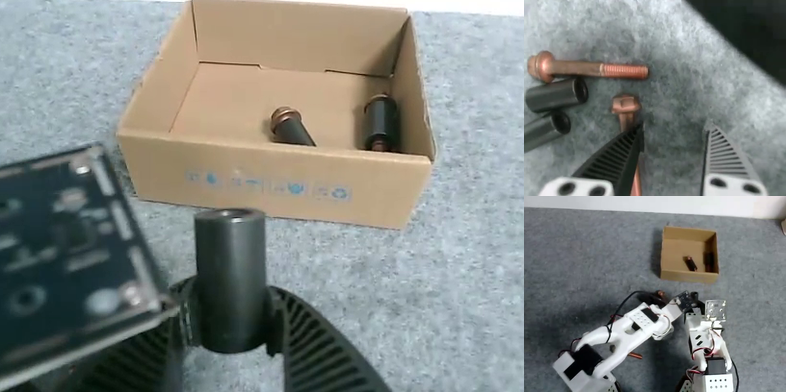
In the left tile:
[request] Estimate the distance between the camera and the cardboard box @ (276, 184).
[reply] About 221 mm
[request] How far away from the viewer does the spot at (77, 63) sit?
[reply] About 347 mm
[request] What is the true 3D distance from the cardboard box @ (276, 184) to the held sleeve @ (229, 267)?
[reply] About 111 mm
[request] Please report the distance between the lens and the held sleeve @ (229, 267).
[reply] About 114 mm
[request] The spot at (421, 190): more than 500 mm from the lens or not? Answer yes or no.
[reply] No
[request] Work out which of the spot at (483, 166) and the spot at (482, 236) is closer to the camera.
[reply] The spot at (482, 236)
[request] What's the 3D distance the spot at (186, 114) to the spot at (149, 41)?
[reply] About 111 mm
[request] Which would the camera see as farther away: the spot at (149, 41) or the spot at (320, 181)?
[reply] The spot at (149, 41)
